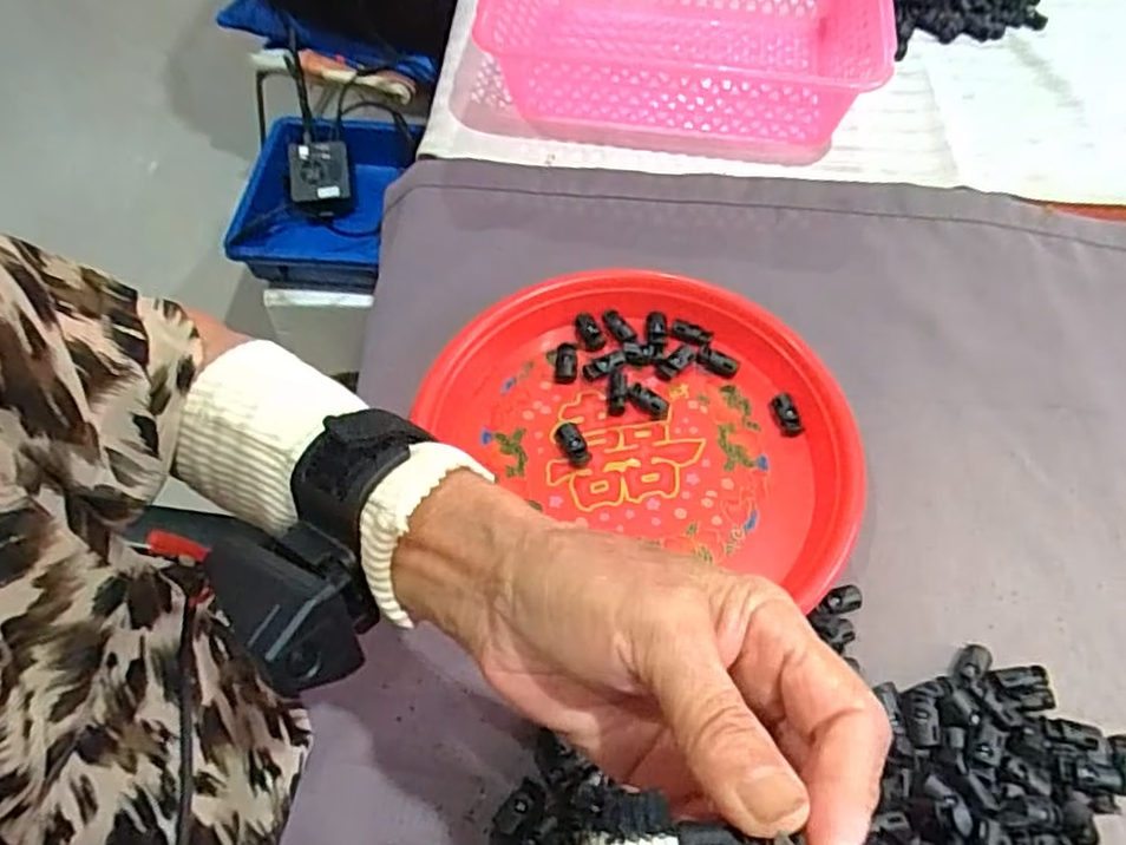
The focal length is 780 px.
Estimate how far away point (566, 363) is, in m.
0.498
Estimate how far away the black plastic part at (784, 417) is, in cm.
48.5
